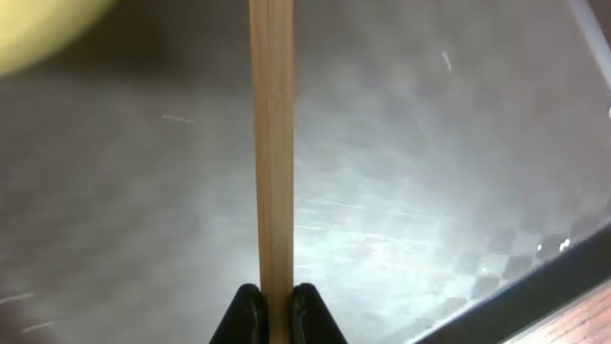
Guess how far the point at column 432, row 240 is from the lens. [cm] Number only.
20.2
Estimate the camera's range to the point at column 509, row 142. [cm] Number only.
19.3
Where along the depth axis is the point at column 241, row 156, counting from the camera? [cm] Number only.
18.1
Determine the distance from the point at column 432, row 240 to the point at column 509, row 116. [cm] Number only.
6.4
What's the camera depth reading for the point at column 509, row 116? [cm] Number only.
19.0
